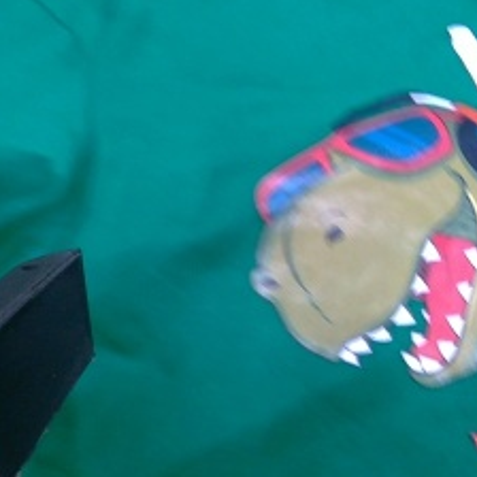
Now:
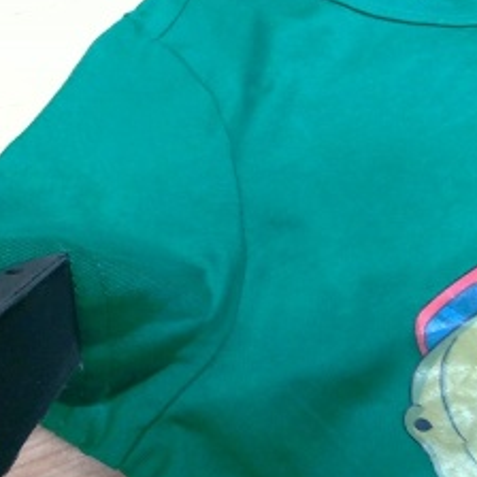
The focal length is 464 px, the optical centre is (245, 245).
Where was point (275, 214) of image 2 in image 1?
[124, 115]
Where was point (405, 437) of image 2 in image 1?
[253, 295]
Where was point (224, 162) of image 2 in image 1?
[75, 77]
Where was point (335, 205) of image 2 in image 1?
[183, 108]
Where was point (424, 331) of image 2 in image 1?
[267, 203]
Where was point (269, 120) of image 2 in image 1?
[121, 43]
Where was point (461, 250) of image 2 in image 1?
[300, 136]
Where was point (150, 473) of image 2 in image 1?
hidden
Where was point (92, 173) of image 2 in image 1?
out of view
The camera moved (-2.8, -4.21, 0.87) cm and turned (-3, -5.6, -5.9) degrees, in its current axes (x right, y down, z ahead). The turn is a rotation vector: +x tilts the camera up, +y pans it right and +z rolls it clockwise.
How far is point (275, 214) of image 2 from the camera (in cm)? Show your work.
Match in image 1: (124, 115)
Lens distortion: small
Corrected for the turn = (124, 115) rotated by (3, 5.6, 5.9) degrees = (185, 82)
Parallax in y = 82 - 214 = -132 px
Pixels from centre = 82 - 245 = -163 px
Depth = (focal length * move down - pixels from centre * move ahead) / parallax = (464 * (-4.21) - (-163) * 0.87) / (-132) = (-1953.44 - (-141.81)) / (-132) = -1811.63 / (-132) = 13.7 cm
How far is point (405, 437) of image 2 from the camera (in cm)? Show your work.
Match in image 1: (253, 295)
Lens distortion: small
Corrected for the turn = (253, 295) rotated by (3, 5.6, 5.9) degrees = (294, 274)
Parallax in y = 274 - 437 = -163 px
Pixels from centre = 274 - 245 = 29 px
Depth = (focal length * move down - pixels from centre * move ahead) / parallax = (464 * (-4.21) - 29 * 0.87) / (-163) = (-1953.44 - 25.23) / (-163) = -1978.67 / (-163) = 12.1 cm
